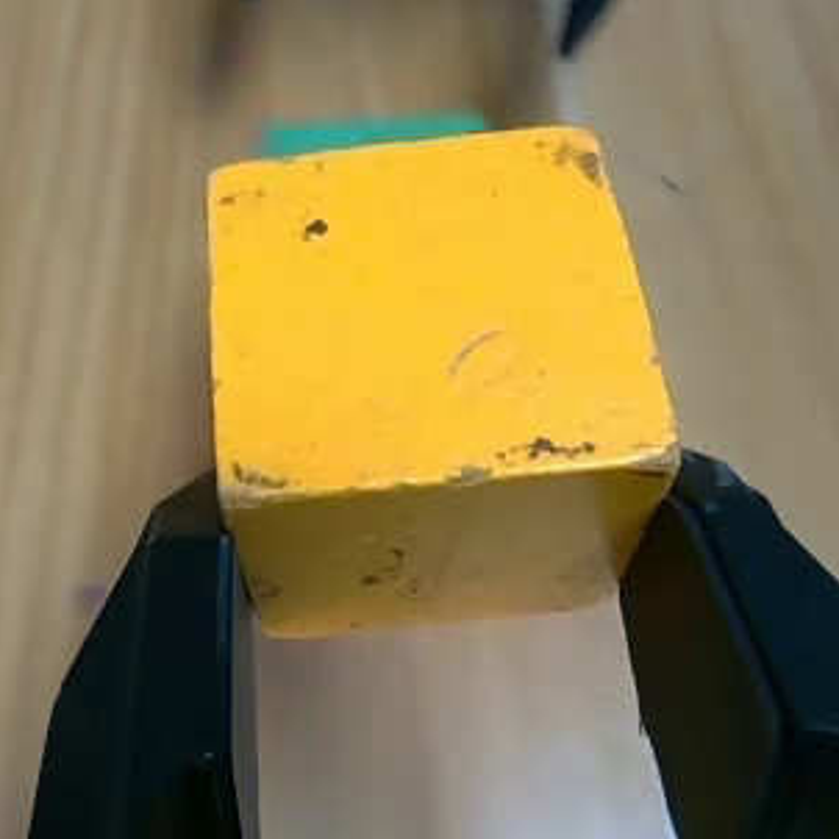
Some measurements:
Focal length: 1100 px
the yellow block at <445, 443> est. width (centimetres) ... 4.2
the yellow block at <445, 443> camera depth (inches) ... 4.0
